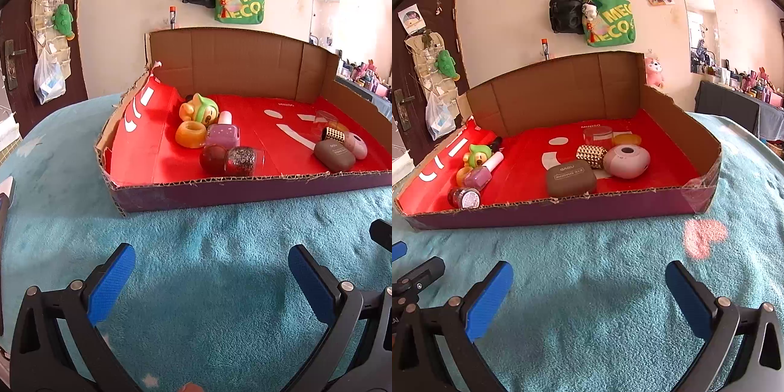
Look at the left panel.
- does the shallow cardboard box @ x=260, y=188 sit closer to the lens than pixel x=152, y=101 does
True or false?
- True
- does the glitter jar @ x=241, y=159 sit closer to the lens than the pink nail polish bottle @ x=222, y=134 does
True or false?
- True
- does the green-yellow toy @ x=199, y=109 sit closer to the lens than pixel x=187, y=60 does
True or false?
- True
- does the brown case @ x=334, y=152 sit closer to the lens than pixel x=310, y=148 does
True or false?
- True
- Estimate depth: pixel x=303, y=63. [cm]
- 24.7 centimeters
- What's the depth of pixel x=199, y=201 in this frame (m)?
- 0.133 meters
